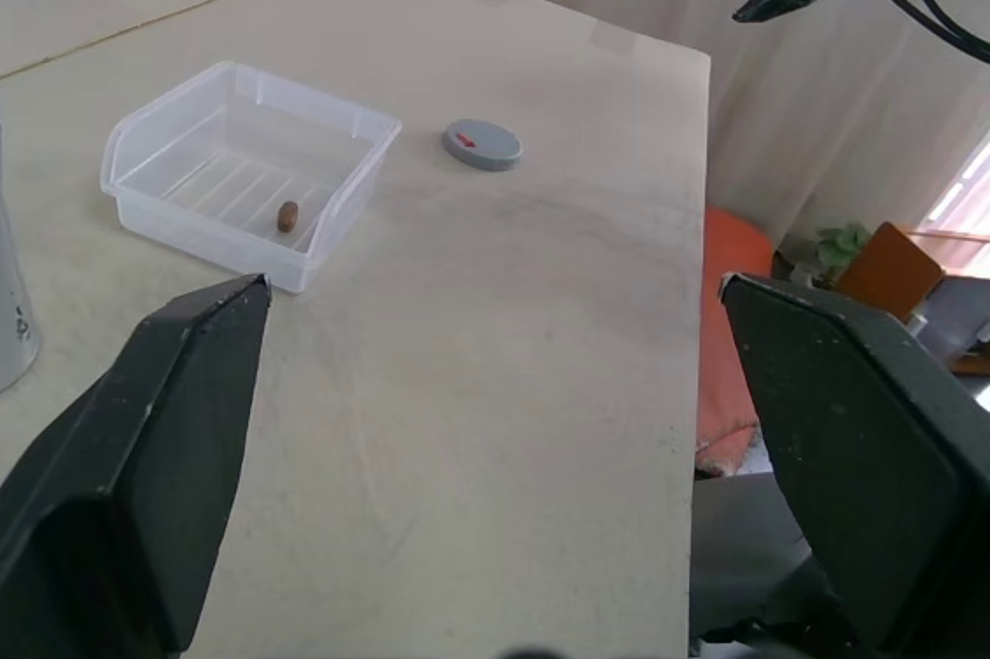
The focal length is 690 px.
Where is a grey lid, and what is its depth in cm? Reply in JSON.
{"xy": [483, 145], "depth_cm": 42.1}
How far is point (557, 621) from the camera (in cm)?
20.5
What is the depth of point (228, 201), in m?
0.323
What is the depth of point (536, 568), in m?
0.217
